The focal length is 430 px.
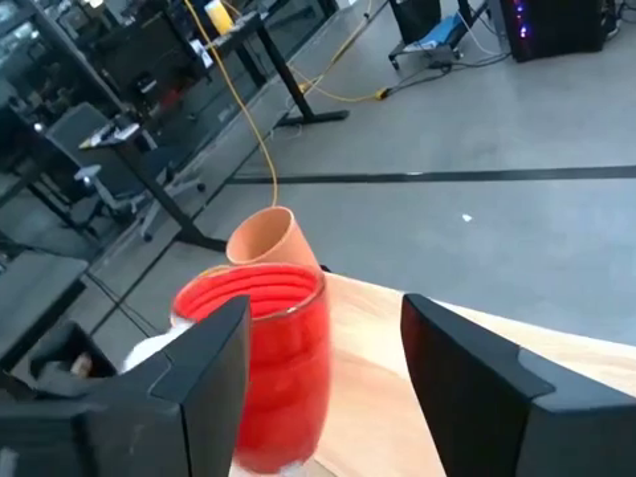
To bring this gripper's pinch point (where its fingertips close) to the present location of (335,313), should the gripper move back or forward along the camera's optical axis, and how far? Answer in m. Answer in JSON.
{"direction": "forward", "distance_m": 0.415}

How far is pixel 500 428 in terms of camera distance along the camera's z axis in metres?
0.067

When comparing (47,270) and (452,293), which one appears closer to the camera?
(47,270)

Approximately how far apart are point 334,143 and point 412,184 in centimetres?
95.2

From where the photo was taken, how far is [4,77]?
310.2 cm

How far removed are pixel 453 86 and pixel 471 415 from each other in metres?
3.119

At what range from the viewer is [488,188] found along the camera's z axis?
205.3 cm

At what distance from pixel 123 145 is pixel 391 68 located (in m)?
2.275

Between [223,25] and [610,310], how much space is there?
2.655 meters

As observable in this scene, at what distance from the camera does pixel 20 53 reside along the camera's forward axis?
3151 mm

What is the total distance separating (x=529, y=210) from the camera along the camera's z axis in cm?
184.5

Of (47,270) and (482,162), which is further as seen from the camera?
(482,162)

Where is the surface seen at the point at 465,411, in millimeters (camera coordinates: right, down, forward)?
(26, 30, 77)

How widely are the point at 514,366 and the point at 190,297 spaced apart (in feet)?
0.812

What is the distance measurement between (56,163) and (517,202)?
11.214 ft

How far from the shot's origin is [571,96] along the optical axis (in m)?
2.250

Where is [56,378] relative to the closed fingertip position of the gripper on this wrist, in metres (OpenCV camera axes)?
(-0.155, 0.062, 0.128)

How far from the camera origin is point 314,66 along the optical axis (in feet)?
14.822

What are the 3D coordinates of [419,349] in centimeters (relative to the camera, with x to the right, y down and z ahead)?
(2.2, 2.4, 9.5)

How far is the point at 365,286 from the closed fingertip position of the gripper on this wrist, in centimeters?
42.9

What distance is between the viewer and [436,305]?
3.93 inches

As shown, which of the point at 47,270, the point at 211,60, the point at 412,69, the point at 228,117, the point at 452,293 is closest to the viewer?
the point at 47,270

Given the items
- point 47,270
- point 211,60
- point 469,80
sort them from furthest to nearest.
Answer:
1. point 469,80
2. point 211,60
3. point 47,270

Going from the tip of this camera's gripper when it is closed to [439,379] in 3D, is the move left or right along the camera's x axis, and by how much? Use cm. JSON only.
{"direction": "right", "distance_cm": 2.1}

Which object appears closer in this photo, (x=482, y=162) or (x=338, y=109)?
(x=482, y=162)

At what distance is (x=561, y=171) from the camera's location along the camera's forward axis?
1914 mm

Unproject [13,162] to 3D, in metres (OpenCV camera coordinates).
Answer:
(-2.400, -0.602, 3.213)
